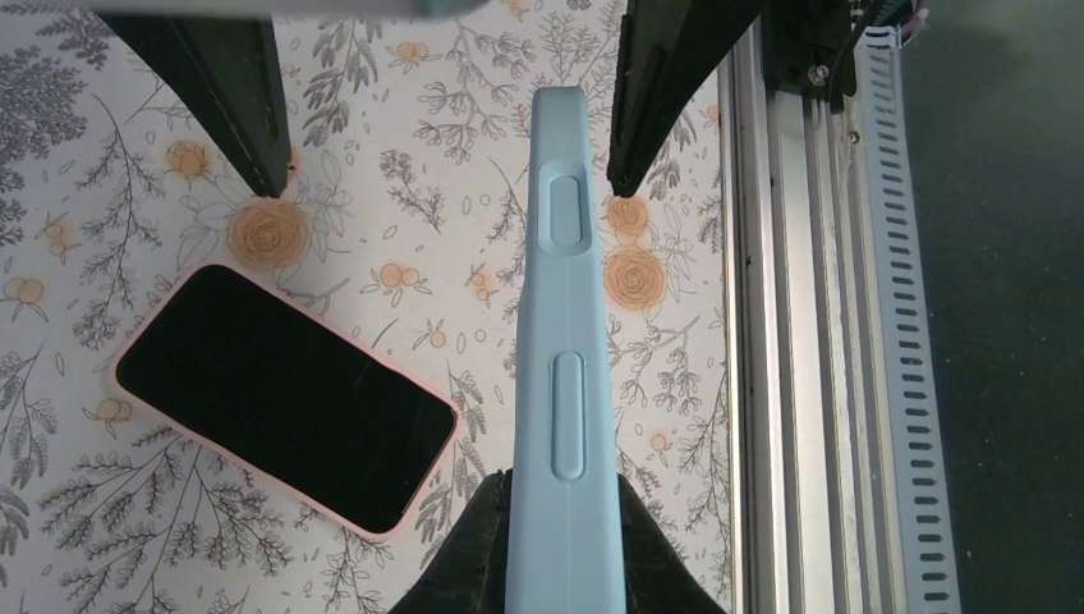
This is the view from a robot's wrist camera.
A gripper closing on the phone at <261, 383> needs an opening of about 72 mm.
The longest side of the phone at <261, 383> is approximately 149 mm.
The 3D distance between the phone at <261, 383> and the light blue case at <566, 559> comes to 240 mm.
Relative to the camera, the phone at <261, 383> sits at a depth of 258 mm.
